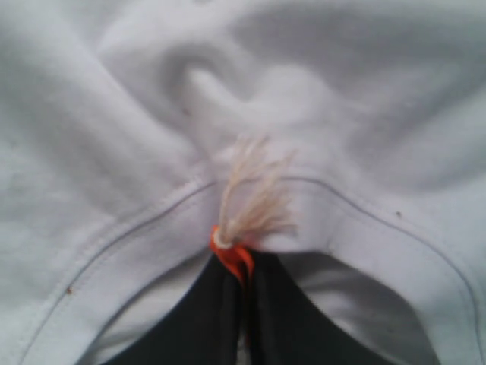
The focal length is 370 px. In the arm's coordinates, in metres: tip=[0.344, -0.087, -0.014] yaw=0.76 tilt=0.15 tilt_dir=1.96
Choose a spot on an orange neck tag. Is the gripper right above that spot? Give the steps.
Orange neck tag: at (231, 256)
Spot straight below the gripper: (245, 256)
Gap right in the image ≈ -0.006 m
Gap up in the image ≈ 0.011 m
Image right, in the arm's axes = (cos(yaw), sin(yaw)) = (cos(0.76), sin(0.76)) = (0.725, 0.689)
Image up, in the arm's axes = (-sin(yaw), cos(yaw)) = (-0.689, 0.725)
Move = gap right × image right + gap up × image up = -0.006 × (0.725, 0.689) + 0.011 × (-0.689, 0.725) = (-0.012, 0.004) m
Target = tip + move = (0.344, -0.087) + (-0.012, 0.004) = (0.332, -0.083) m
Length of the move = √((-0.012)² + 0.004²) = 0.013 m
Lined up (within 0.02 m)? 0.013 < 0.02, so yes
